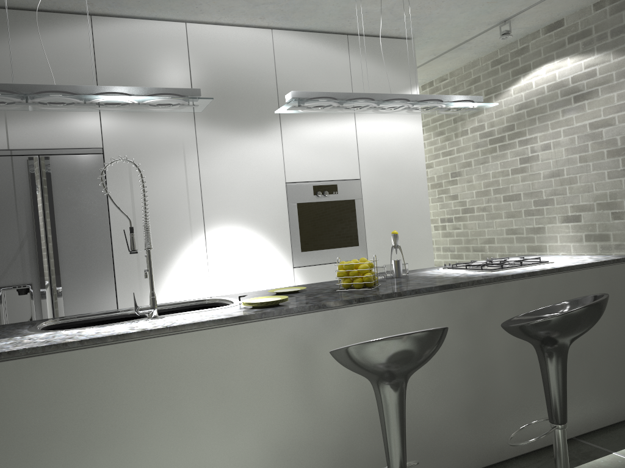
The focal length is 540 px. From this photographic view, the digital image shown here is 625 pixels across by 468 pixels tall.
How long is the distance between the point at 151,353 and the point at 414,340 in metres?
1.02

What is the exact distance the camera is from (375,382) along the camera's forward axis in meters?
2.02

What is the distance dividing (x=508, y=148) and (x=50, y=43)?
4.23m

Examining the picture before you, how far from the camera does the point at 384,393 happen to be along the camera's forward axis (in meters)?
2.02

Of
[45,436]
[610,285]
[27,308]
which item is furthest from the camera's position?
[27,308]

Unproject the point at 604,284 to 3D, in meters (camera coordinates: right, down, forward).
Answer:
(1.72, 0.30, 3.18)

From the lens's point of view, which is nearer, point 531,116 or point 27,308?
point 27,308

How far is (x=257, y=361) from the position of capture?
7.54 ft

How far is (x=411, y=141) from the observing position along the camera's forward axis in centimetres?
494

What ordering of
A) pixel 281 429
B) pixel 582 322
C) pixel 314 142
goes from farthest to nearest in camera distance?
pixel 314 142 > pixel 281 429 > pixel 582 322

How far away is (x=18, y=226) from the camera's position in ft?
11.8

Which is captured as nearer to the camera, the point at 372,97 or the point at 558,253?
the point at 372,97

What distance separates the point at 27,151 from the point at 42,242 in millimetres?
622

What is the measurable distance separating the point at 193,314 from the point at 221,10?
257cm

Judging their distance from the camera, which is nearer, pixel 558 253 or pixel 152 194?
pixel 152 194

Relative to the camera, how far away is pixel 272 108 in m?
4.40

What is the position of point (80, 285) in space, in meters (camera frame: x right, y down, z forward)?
(-1.60, 0.36, 3.73)

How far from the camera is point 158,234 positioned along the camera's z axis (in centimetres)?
400

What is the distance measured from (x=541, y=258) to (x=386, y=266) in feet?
3.78

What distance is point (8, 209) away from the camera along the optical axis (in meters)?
3.57

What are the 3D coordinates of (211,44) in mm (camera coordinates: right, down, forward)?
(-785, -1472, 4204)

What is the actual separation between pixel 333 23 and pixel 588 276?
9.13 feet

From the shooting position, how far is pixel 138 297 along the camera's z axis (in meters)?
3.92
